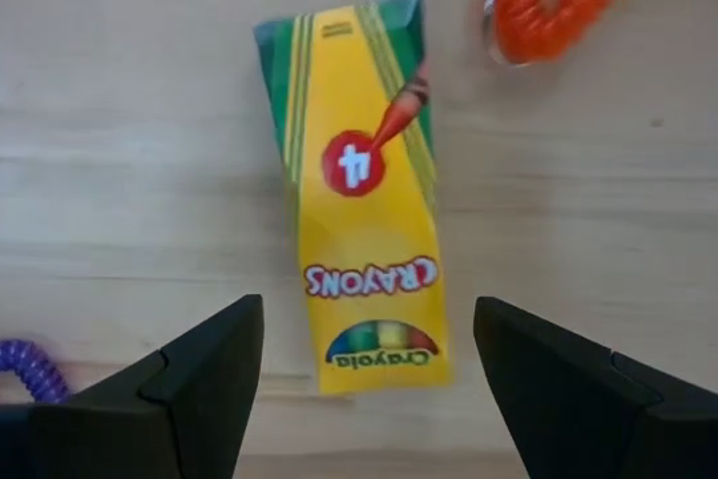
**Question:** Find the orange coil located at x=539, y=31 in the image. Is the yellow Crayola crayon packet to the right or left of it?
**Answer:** Left

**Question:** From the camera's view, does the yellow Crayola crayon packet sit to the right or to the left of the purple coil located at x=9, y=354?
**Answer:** Right

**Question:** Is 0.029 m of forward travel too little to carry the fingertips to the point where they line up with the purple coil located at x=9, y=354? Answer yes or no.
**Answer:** No

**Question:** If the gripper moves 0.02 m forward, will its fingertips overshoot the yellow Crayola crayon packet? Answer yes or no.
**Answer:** Yes

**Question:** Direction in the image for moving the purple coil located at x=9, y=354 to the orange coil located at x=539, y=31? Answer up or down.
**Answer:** Up

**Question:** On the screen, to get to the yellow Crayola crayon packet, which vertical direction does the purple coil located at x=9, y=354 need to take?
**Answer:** Up

